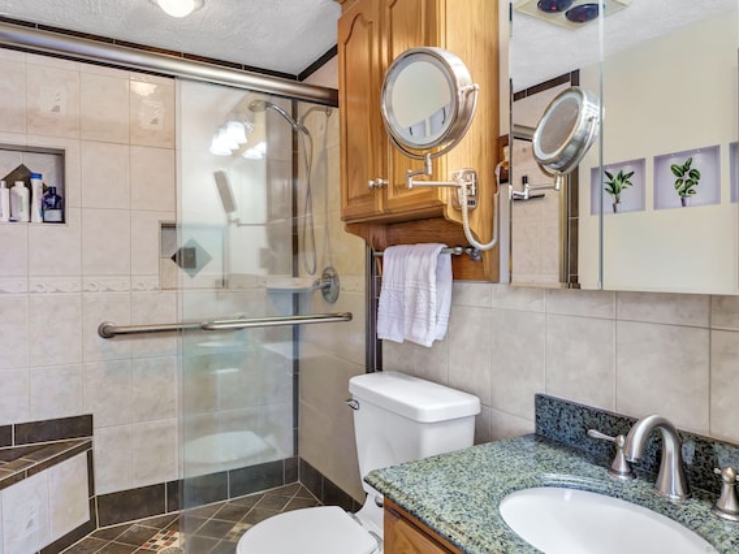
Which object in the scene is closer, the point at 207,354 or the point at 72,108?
the point at 207,354

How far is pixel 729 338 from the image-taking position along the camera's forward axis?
0.93 meters

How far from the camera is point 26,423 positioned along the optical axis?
2.18 meters

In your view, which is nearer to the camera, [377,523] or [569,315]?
[569,315]

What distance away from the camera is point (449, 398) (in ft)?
4.65

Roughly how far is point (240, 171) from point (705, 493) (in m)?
1.69

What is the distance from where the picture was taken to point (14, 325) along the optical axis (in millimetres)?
2155

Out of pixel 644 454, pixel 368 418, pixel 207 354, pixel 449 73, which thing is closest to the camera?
pixel 644 454

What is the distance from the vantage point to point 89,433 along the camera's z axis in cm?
231

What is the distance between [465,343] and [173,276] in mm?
1668

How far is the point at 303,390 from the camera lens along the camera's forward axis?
209 cm

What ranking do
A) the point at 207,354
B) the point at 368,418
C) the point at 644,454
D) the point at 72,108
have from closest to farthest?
the point at 644,454 < the point at 368,418 < the point at 207,354 < the point at 72,108

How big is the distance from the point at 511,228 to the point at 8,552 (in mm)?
2330

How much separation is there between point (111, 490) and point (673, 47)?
2816 millimetres

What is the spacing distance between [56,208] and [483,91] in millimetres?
2051

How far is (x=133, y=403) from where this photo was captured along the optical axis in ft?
7.91

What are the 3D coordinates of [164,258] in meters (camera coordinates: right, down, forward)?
(-1.09, -0.10, 2.49)

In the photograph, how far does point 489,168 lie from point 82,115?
201cm

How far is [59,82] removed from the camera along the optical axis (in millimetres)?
2231

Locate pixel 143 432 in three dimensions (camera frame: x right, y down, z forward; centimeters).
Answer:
(-117, 81, 244)

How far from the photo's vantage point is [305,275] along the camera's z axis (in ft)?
6.53

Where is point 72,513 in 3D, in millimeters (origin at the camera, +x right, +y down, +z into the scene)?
(-1382, 1097, 2173)
